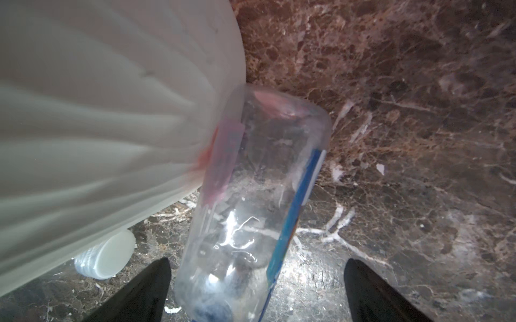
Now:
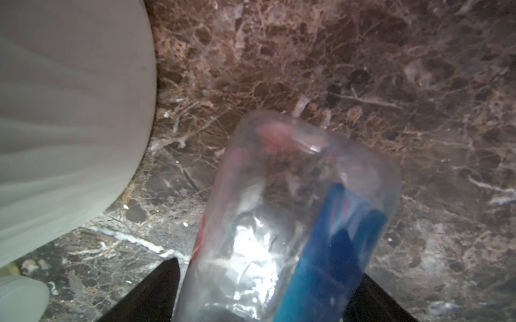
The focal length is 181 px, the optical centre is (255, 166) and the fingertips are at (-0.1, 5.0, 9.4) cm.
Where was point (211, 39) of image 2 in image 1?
[278, 56]
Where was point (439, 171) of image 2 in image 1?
[471, 167]
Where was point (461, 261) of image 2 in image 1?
[493, 252]
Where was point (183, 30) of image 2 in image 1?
[257, 49]
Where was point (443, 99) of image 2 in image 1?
[474, 106]
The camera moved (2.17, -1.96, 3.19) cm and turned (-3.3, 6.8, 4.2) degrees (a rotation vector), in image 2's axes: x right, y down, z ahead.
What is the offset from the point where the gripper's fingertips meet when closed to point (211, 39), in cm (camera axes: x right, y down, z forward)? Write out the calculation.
Match in image 1: (278, 56)
Lens distortion: small
Corrected for the turn = (278, 56) rotated by (3.3, -6.8, -4.2) degrees = (248, 41)
Disparity in x = 248 − 211 = 37 px
Pixels from centre = 248 − 255 = -7 px
Depth = (focal length × move right − pixels from centre × move ahead) ÷ disparity = (181 × 2.17 − (-7) × 3.19) ÷ 37 = (392.77 − (-22.33)) ÷ 37 = 415.1 ÷ 37 = 11.2 cm
Right of the camera ≈ -2.7 cm
Down from the camera ≈ -7.4 cm
From the fingertips = (right, down, depth) − fingertips = (-2.7, -7.4, 11.2) − (-0.1, 5.0, 9.4) = (-2.6, -12.4, 1.8) cm
Between the fingers? no
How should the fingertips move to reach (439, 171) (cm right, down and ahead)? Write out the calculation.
Match in image 1: (471, 167)
Lens distortion: small
Corrected for the turn = (471, 167) rotated by (3.3, -6.8, -4.2) degrees = (425, 144)
Disparity in y = 144 − 171 = -27 px
Pixels from centre = 144 − 166 = -22 px
Depth = (focal length × move down − pixels from centre × move ahead) ÷ disparity = (181 × (-1.96) − (-22) × 3.19) ÷ (-27) = (-354.76 − (-70.18)) ÷ (-27) = -284.58 ÷ (-27) = 10.5 cm
Right of the camera = (x − centre x) × depth ÷ focal length = (439 − 255) × 10.5 ÷ 181 = 10.7 cm
Down from the camera = (y − centre y) × depth ÷ focal length = (171 − 166) × 10.5 ÷ 181 = 0.3 cm
From the fingertips = (right, down, depth) − fingertips = (10.7, 0.3, 10.5) − (-0.1, 5.0, 9.4) = (10.8, -4.7, 1.1) cm
Between the fingers? no
